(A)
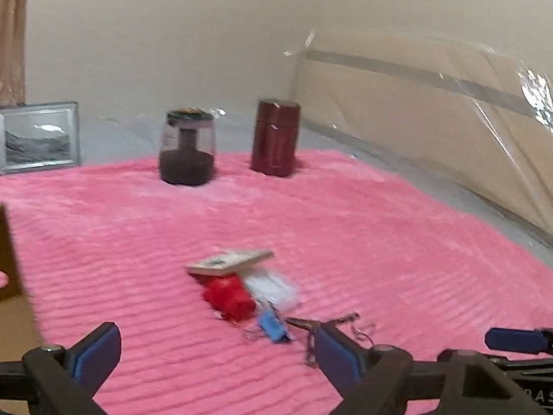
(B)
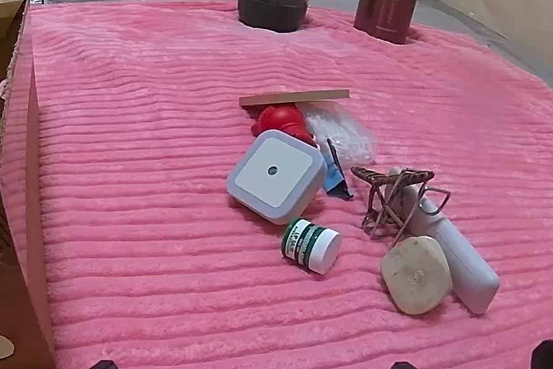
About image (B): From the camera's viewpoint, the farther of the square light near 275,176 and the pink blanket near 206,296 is the square light.
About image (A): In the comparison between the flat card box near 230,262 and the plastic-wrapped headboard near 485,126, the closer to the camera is the flat card box.
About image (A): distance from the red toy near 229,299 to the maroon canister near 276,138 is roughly 57.3 cm
